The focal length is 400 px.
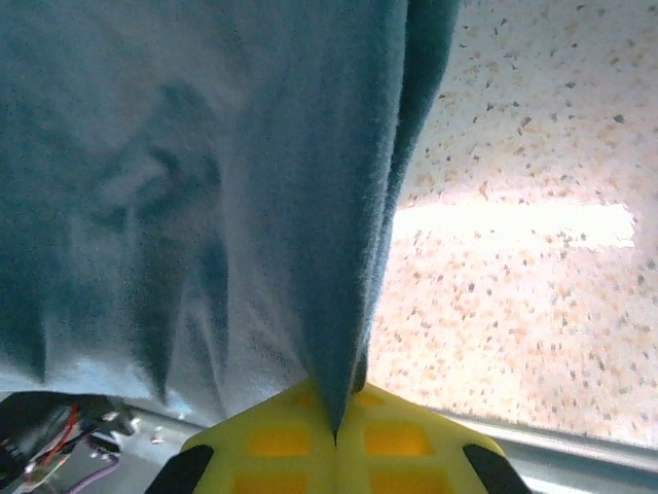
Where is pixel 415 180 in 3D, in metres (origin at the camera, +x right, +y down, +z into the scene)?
(0.033, -0.028, 0.157)

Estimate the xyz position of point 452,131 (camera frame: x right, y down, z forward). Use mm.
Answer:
(44, -43, 143)

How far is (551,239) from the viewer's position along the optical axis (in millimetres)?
147

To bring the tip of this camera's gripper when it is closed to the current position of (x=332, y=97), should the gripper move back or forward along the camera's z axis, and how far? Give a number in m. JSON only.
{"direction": "forward", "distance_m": 0.025}

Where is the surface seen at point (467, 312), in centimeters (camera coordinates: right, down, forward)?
(6.0, 2.7, 17.7)

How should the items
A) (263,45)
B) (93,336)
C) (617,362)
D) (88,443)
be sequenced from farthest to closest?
(88,443) → (93,336) → (617,362) → (263,45)

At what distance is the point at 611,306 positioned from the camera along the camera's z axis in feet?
0.491

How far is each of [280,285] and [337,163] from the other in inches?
1.94

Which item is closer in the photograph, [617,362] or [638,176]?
[638,176]

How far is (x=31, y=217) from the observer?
193 mm

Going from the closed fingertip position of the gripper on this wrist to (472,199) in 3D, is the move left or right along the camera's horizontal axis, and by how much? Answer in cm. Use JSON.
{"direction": "right", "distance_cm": 5.2}

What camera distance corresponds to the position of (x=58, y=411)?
39.9 cm

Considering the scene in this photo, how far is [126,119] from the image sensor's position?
174mm

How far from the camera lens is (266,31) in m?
0.135

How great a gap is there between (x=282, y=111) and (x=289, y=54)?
0.018m

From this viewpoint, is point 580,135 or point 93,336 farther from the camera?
point 93,336

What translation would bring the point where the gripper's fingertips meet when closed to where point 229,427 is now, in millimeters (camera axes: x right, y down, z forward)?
(-19, -4, -24)

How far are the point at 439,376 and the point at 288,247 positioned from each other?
11.5 cm

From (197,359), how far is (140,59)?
130 millimetres

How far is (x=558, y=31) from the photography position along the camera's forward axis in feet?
0.384

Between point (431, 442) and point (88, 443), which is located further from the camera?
point (88, 443)

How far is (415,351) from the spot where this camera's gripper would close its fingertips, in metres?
0.116

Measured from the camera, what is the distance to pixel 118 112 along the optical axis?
17.4cm

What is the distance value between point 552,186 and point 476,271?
1.74 inches

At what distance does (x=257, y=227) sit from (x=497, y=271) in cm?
9.6

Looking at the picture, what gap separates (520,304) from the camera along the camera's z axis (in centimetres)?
16.5

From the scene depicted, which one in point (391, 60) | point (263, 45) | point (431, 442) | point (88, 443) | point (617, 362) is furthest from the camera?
point (88, 443)
